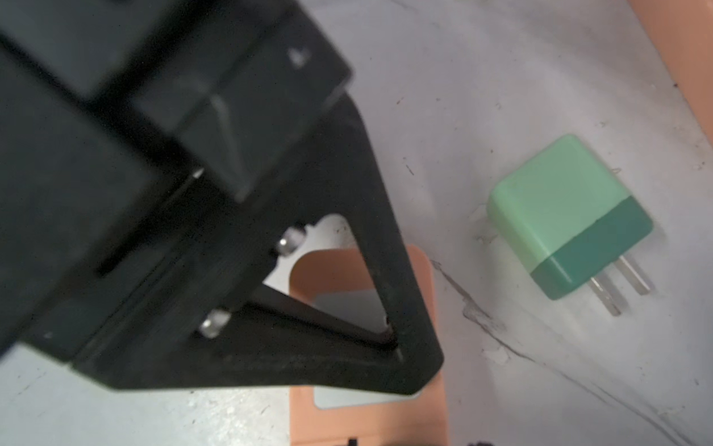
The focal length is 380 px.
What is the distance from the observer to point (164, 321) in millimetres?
74

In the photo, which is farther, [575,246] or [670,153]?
[670,153]

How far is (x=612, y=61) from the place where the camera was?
168mm

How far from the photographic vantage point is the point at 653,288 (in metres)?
0.136

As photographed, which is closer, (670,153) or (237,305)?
(237,305)

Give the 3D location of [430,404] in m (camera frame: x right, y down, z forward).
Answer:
(0.024, 0.053, 0.115)

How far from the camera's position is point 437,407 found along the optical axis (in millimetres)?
114

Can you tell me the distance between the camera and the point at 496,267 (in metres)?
0.152

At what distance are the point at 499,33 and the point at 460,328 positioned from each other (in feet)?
0.439

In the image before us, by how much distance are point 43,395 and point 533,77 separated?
252 millimetres

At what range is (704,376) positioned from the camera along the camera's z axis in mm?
123

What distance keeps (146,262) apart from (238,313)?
0.030 m

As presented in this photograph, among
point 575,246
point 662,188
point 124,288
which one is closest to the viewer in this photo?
point 124,288

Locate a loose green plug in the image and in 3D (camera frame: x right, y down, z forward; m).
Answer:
(568, 217), at (0.075, -0.002, 0.126)

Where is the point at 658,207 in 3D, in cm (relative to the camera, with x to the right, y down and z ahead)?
(12.7, -0.6, 14.5)

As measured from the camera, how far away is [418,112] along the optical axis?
0.594 feet

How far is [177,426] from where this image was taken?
0.530 feet

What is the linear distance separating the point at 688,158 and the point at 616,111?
3.6 centimetres
